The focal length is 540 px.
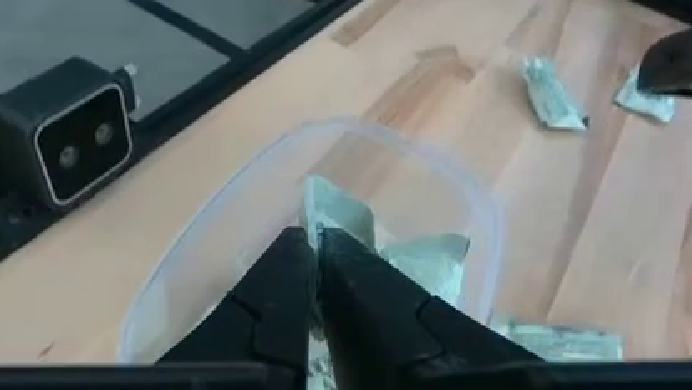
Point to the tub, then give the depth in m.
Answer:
[228, 228], 0.235 m

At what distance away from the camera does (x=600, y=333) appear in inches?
9.25

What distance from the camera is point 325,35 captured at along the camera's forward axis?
34.9 centimetres

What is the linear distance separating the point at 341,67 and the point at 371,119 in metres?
0.047

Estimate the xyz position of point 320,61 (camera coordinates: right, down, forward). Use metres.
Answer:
(-0.017, -0.082, 0.330)

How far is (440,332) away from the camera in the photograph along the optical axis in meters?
0.068

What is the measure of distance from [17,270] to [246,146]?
118mm

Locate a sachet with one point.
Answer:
(331, 216)

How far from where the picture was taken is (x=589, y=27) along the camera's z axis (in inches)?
16.86

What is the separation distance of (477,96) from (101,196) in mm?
224

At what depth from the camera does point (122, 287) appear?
20.6 centimetres

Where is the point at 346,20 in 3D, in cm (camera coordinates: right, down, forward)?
(0.0, -11.8, 36.6)

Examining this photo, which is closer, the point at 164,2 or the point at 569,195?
the point at 569,195

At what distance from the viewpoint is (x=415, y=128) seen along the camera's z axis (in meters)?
0.308

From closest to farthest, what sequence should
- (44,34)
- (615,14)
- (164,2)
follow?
1. (615,14)
2. (44,34)
3. (164,2)

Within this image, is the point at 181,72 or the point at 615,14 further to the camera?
the point at 181,72

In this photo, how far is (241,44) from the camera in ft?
5.381

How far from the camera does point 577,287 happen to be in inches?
10.23

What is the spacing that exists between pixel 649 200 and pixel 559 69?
11.1cm
